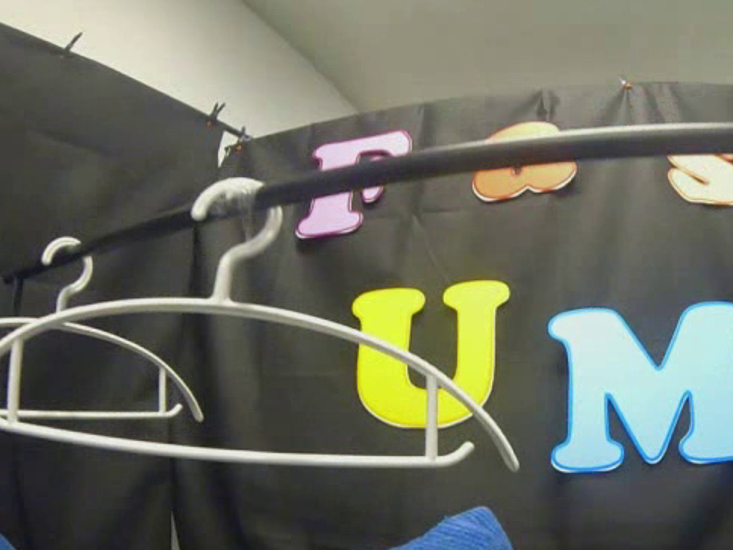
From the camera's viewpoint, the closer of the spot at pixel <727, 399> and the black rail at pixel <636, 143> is the black rail at pixel <636, 143>.
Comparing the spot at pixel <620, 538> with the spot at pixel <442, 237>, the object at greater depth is the spot at pixel <442, 237>.
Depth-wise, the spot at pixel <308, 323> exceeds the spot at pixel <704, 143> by 11.5 centimeters.
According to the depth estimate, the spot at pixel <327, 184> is 27.4 centimeters from the camera.
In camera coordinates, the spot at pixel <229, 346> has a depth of 105.1 centimeters.
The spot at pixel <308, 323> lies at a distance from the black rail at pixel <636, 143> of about 21.4 centimeters.
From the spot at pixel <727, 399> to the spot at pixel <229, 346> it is 98.8 centimeters.
